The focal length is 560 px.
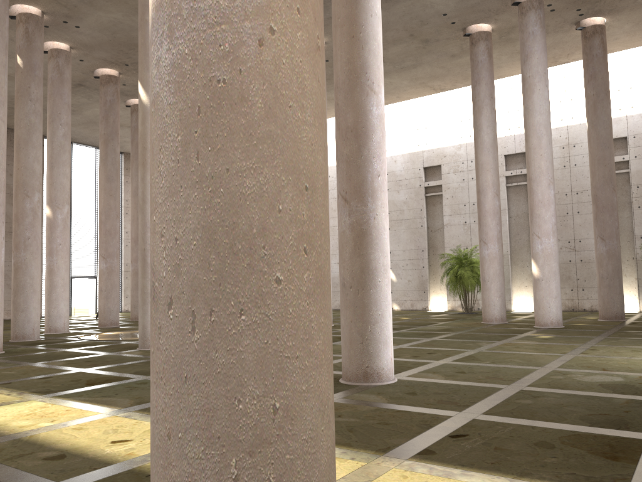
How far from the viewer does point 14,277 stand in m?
17.0

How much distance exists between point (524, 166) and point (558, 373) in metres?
19.0

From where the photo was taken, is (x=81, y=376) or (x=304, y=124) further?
(x=81, y=376)

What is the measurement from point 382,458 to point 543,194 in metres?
14.2

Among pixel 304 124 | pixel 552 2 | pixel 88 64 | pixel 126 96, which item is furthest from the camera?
pixel 126 96

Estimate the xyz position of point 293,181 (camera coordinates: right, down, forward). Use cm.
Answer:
(-11, -24, 224)

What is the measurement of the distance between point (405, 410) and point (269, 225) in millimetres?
4920

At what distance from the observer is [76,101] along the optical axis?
26.7 meters

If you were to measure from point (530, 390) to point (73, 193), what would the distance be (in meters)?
32.3

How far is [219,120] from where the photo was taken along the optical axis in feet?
7.11

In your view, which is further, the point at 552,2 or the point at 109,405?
the point at 552,2

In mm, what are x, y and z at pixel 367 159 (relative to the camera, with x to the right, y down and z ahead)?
(709, -1241, 8435)

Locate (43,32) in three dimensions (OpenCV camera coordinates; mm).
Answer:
(-9011, -6751, 18059)

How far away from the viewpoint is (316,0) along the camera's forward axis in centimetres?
245

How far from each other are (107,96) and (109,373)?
16.0 m

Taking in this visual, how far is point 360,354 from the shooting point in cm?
823

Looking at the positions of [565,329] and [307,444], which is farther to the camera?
[565,329]

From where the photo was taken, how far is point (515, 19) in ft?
63.6

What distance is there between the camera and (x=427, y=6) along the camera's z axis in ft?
60.1

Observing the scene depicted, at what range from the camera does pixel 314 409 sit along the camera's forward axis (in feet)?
7.32

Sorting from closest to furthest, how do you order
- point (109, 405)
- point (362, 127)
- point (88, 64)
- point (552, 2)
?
point (109, 405) < point (362, 127) < point (552, 2) < point (88, 64)

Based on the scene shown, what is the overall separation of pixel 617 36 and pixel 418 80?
26.1 ft

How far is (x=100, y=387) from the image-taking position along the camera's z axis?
28.1 feet
